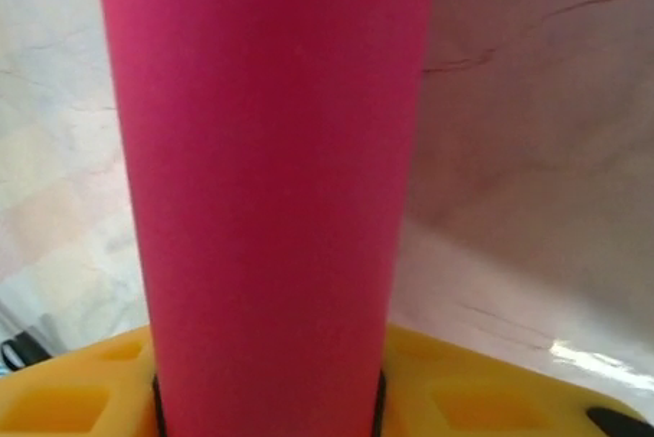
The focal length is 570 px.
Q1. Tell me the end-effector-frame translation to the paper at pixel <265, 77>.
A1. Left by 0 cm, up by 6 cm, back by 2 cm

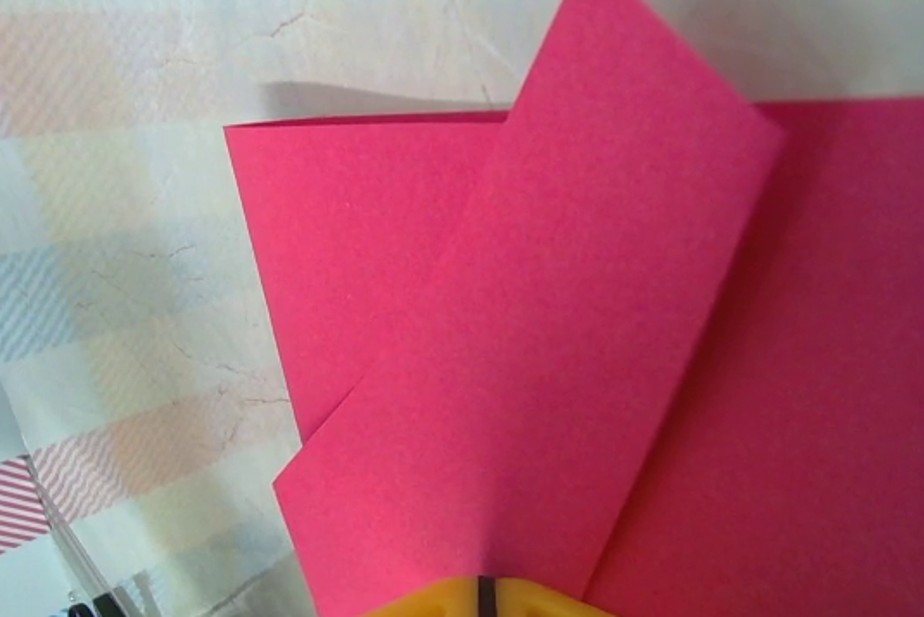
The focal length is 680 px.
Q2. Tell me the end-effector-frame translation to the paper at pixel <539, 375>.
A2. Right by 0 cm, up by 4 cm, back by 1 cm

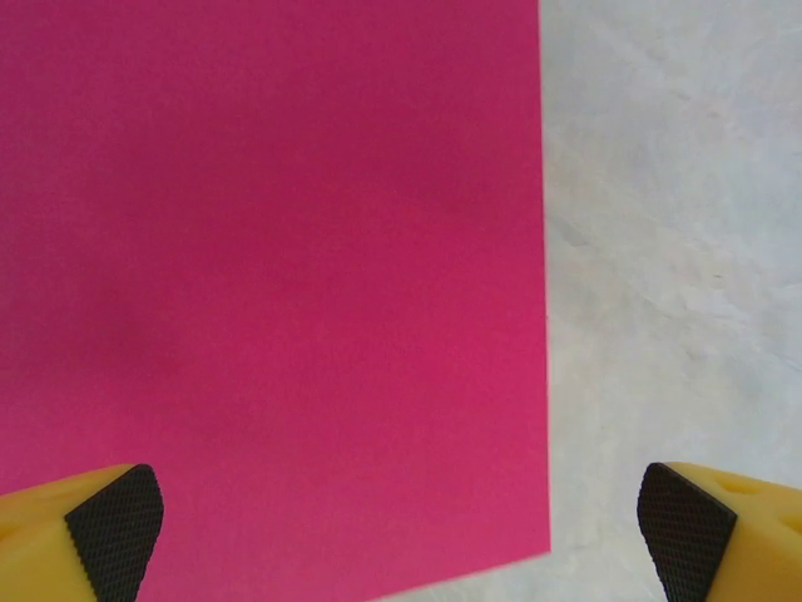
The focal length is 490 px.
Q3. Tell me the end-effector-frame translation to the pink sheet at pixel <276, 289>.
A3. Left by 3 cm, up by 2 cm, forward by 5 cm

